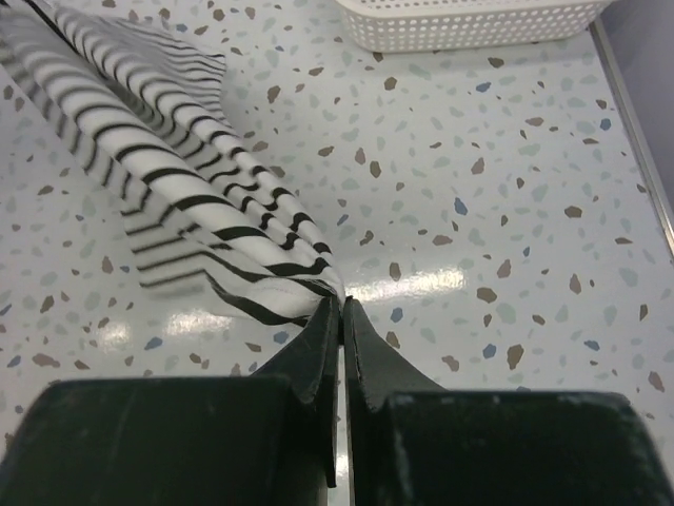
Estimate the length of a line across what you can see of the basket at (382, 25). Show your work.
Physical span ≈ 28.0 cm
Edge pixels: (345, 26), (587, 26)
Span in the image = 587 - 345 = 242 px
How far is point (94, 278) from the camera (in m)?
0.45
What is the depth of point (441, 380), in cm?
41.4
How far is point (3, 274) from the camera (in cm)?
45.1
